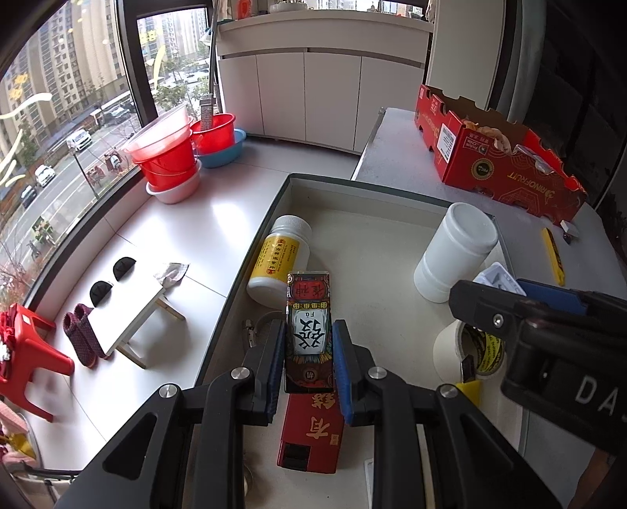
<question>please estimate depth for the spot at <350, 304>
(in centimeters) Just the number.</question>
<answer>16.8</answer>
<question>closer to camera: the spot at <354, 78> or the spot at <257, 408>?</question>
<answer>spot at <257, 408></answer>
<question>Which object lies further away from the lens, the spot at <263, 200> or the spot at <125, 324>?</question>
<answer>spot at <263, 200></answer>
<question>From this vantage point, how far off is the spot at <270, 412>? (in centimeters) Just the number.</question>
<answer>6.8</answer>
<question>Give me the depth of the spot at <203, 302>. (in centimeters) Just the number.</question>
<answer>76.8</answer>
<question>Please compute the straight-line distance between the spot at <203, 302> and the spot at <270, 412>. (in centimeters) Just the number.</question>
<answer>78.4</answer>
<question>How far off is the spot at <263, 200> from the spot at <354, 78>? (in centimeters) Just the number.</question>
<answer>73.6</answer>
